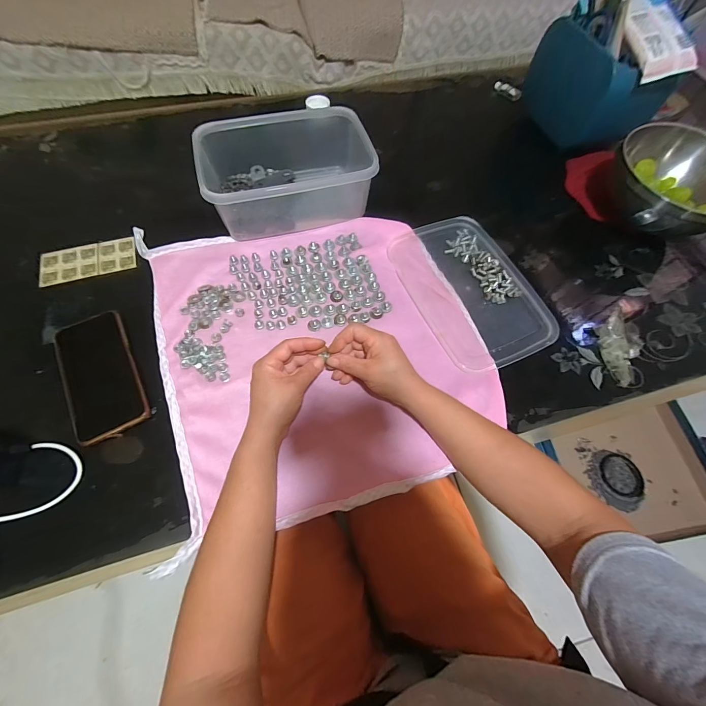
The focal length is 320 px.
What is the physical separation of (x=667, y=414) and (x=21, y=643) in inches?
59.50

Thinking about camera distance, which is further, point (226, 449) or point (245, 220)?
point (245, 220)

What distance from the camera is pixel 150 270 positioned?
1.493 feet

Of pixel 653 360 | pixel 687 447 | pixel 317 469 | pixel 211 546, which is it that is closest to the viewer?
pixel 211 546

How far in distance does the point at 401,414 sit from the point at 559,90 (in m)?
0.621

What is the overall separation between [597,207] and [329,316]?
479 millimetres

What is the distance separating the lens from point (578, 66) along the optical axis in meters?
0.505

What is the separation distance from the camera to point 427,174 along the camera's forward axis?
0.763 metres

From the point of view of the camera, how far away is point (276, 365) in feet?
1.156

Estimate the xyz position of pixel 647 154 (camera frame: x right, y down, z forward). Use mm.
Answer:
(454, -306, 495)

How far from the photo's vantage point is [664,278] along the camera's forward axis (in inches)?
19.94

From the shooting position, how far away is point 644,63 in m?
0.459

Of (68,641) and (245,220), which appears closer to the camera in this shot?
(245,220)

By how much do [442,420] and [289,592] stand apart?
0.256 meters

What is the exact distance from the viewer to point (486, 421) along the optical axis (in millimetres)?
354

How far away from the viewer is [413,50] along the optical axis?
3.196ft

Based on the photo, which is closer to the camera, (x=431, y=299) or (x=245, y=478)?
(x=245, y=478)

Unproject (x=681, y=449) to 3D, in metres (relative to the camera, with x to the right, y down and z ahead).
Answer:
(0.852, 0.250, 0.833)

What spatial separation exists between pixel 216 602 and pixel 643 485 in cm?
99.8

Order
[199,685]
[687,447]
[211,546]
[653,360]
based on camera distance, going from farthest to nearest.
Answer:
1. [687,447]
2. [653,360]
3. [211,546]
4. [199,685]

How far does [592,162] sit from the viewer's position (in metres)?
0.595

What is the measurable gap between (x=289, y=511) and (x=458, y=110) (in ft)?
2.679

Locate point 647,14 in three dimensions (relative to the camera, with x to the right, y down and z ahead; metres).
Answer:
(0.421, -0.483, 0.458)
